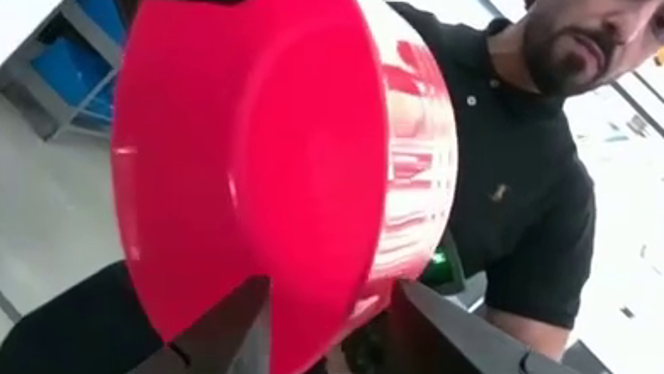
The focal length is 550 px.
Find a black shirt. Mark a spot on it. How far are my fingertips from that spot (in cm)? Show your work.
Where the fingertips would meet: pixel (329, 301), depth ≈ 11.0 cm
Black shirt: pixel (520, 226), depth ≈ 74.9 cm
Ahead = object depth - fingertip depth = 74.9 - 11.0 = 63.9 cm
Right of the fingertips ≈ 32.0 cm
Down from the fingertips ≈ 1.1 cm
Straight-line distance = √(ahead² + right² + down²) = √(63.9² + 32.0² + 1.1²) = 71.5 cm
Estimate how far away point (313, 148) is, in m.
0.188
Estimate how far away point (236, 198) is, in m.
0.206
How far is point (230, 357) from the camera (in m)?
0.070
